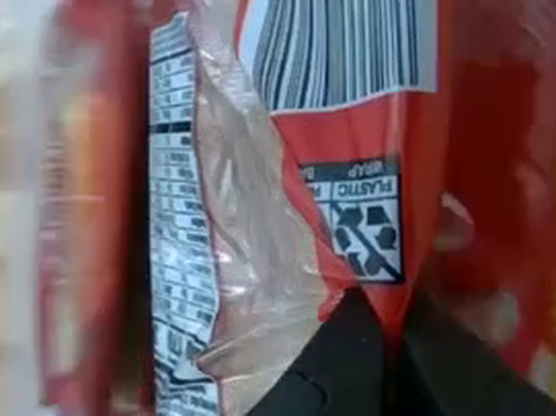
The camera is separated from the popcorn bag at (302, 97) by 11.3 centimetres.
For the point at (296, 324) versus the point at (321, 380), the deeper object is the point at (296, 324).
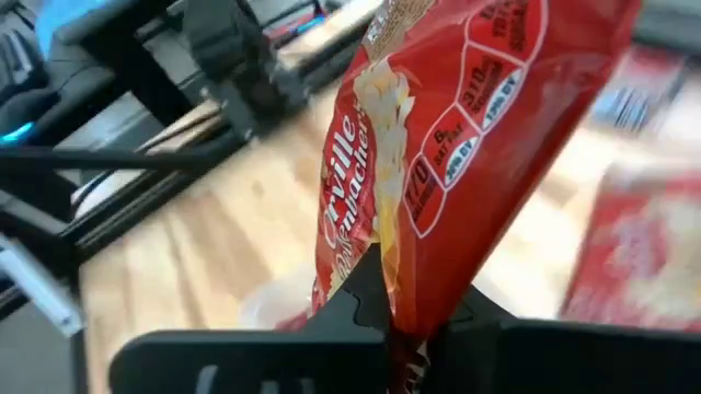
The camera is separated from the point at (574, 188) by 31.3 centimetres.
For the point at (423, 154) versus the point at (257, 206), the deeper object is the point at (257, 206).
